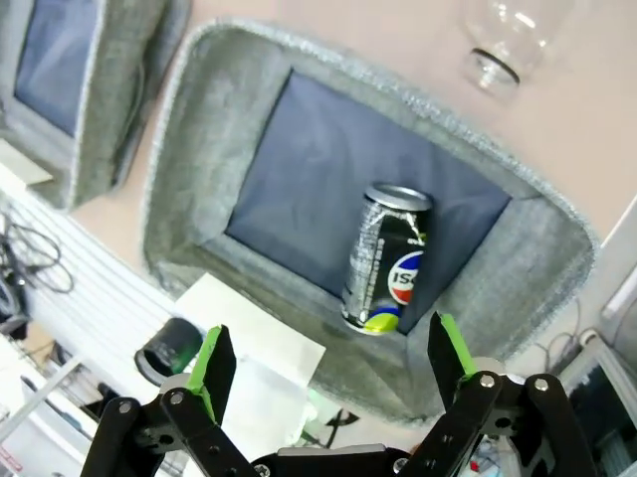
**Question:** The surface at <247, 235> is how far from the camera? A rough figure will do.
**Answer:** roughly 13 inches

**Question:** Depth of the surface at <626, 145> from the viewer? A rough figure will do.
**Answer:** roughly 9 inches

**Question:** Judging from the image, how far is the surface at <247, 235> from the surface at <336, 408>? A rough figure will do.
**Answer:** roughly 15 inches

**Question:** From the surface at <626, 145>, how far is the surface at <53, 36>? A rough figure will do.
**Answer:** roughly 24 inches

